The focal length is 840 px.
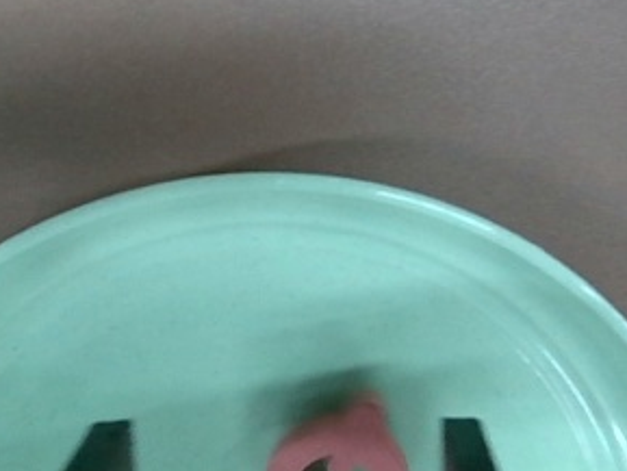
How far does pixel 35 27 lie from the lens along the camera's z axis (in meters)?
0.174

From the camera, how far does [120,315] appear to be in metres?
0.182

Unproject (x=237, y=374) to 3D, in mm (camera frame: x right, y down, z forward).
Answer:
(-16, 30, 187)

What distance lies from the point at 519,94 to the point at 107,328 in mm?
102

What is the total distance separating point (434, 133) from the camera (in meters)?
0.181

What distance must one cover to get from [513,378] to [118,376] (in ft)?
0.281

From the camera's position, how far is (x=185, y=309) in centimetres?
18.2

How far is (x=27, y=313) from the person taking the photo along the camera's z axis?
17.7 centimetres

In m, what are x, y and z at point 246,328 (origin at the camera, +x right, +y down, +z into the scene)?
(-0.014, 0.020, 0.184)

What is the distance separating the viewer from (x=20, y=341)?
0.181 meters

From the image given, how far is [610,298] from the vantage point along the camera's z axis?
0.191m

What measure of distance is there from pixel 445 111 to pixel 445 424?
6.6 cm

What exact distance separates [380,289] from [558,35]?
0.219 ft

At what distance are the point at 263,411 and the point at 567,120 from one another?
92 millimetres

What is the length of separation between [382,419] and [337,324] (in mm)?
24

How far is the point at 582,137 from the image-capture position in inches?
7.14

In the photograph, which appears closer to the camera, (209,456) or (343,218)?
(343,218)

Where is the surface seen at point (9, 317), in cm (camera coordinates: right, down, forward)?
(-6.2, 1.6, 17.6)

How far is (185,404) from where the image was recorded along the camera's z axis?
0.189 metres
